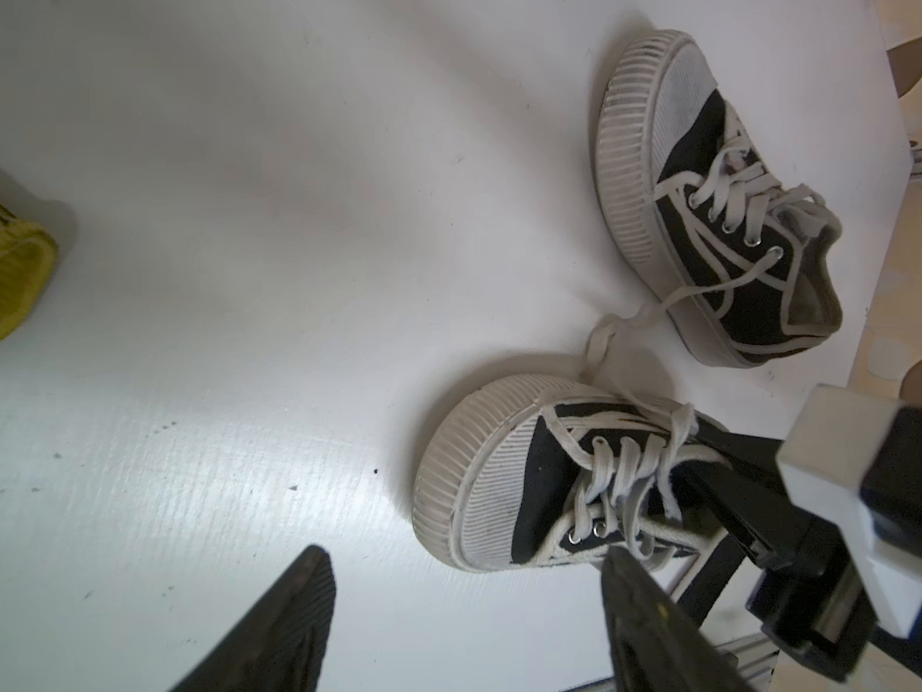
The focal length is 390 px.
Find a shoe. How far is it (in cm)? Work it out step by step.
Pixel: (725, 240)
Endpoints: (696, 45), (740, 366)
Size in the image = sqrt((740 - 696)**2 + (366 - 45)**2) = 324 px
Real size ~ 20.5 cm
Distance from the camera = focal length * real size / size in the image = 390 * 20.5 / 324 = 24.7 cm
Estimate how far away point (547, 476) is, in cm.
19.8
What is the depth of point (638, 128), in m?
0.207
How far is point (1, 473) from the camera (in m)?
0.124
